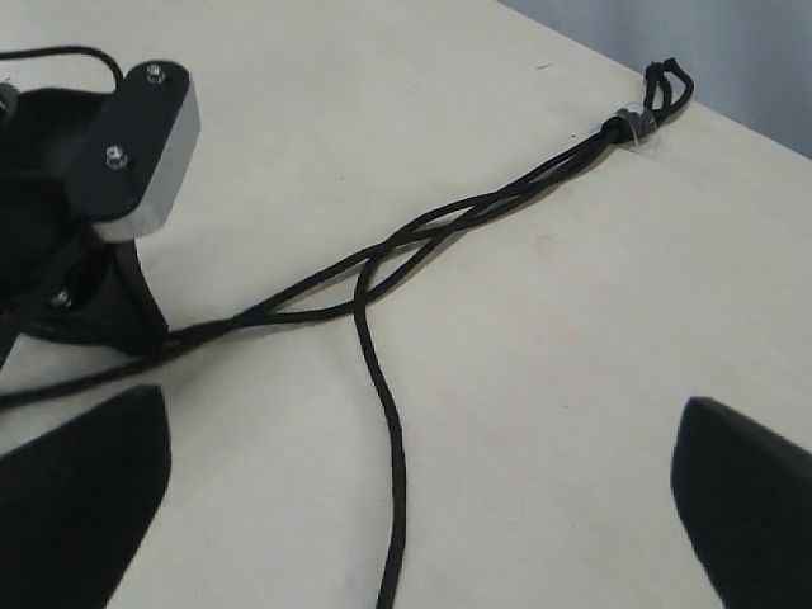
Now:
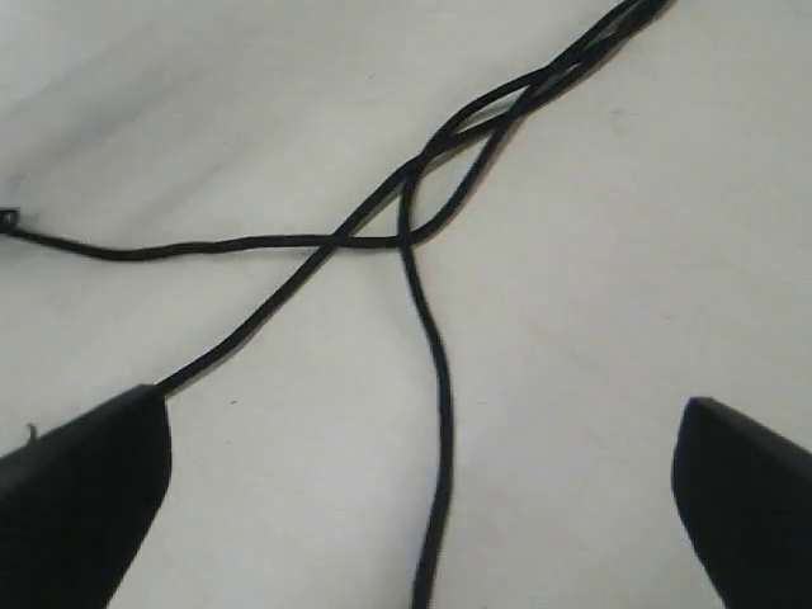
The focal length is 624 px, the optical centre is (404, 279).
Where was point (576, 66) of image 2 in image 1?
[515, 198]
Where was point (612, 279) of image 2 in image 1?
[529, 363]
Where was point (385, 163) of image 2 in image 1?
[349, 245]
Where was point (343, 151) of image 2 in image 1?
[315, 231]
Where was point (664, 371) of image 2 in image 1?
[566, 441]
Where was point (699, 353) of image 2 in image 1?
[596, 431]
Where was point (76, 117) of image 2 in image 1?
hidden
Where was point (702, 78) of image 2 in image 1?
[614, 223]
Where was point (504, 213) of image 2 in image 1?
[445, 299]
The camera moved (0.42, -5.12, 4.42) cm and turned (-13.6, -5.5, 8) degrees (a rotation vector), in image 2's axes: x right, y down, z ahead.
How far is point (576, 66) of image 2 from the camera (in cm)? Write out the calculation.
Match in image 1: (515, 198)
Lens distortion: small
Corrected for the turn = (515, 198) rotated by (13.6, 5.5, -8) degrees = (563, 15)
Shift in y = 15 − 66 = -51 px
Pixels from centre = 15 − 279 = -264 px
Depth = (focal length × move down − pixels from centre × move ahead) / shift = (624 × (-5.12) − (-264) × 4.42) / (-51) = (-3194.88 − (-1166.88)) / (-51) = -2028 / (-51) = 39.8 cm
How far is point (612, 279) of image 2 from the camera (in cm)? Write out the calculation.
Match in image 1: (529, 363)
Lens distortion: small
Corrected for the turn = (529, 363) rotated by (13.6, 5.5, -8) degrees = (593, 192)
Shift in y = 192 − 279 = -87 px
Pixels from centre = 192 − 279 = -87 px
Depth = (focal length × move down − pixels from centre × move ahead) / shift = (624 × (-5.12) − (-87) × 4.42) / (-87) = (-3194.88 − (-384.54)) / (-87) = -2810.34 / (-87) = 32.3 cm
